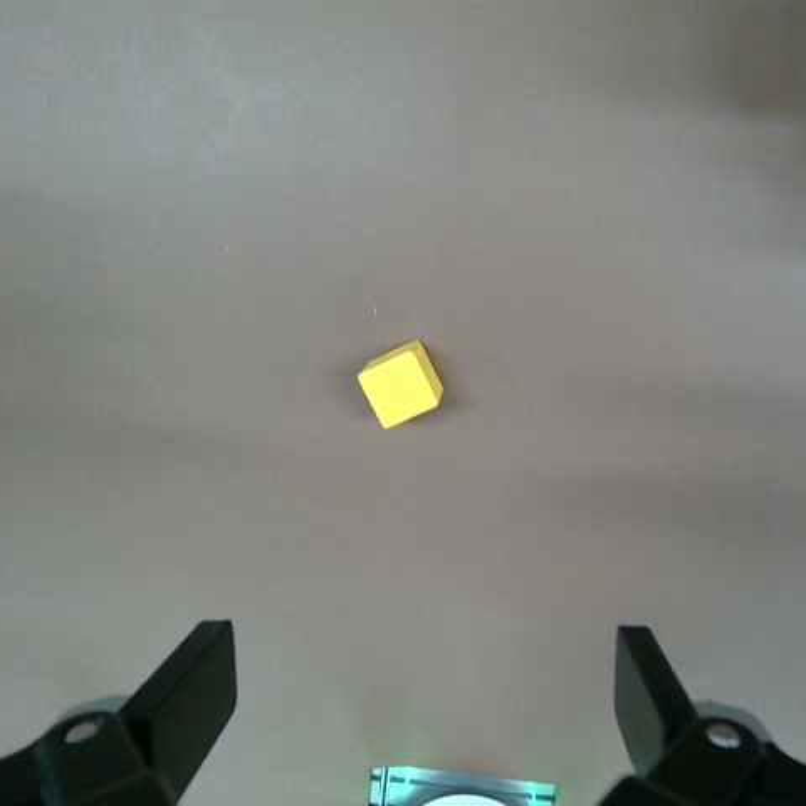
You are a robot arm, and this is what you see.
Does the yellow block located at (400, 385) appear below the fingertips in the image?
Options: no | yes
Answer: no
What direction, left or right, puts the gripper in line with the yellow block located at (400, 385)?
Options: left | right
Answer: left
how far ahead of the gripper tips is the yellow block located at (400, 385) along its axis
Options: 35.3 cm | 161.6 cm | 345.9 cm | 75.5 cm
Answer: 35.3 cm
